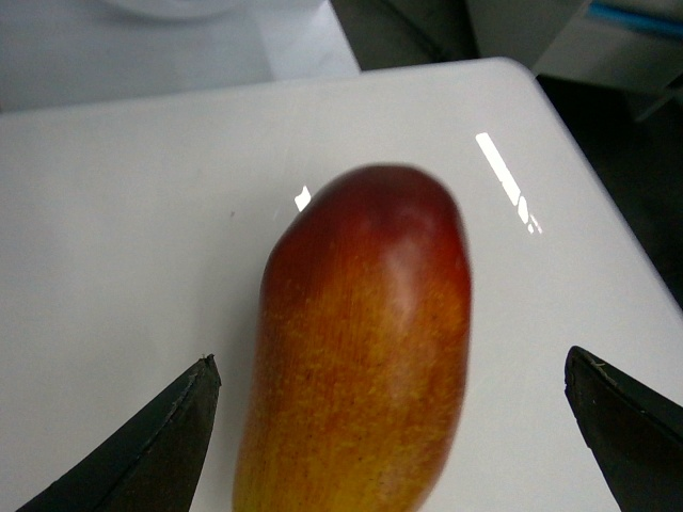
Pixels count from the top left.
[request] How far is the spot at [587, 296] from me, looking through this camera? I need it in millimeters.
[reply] Looks like 210 millimeters.
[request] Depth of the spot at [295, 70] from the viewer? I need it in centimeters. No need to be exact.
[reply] Depth: 24 centimeters.
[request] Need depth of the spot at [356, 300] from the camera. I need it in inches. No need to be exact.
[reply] Maybe 4 inches.
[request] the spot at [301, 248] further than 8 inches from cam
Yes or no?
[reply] no
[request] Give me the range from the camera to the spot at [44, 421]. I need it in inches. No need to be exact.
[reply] Around 5 inches.
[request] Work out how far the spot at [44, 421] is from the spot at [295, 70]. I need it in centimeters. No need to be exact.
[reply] I'd say 21 centimeters.
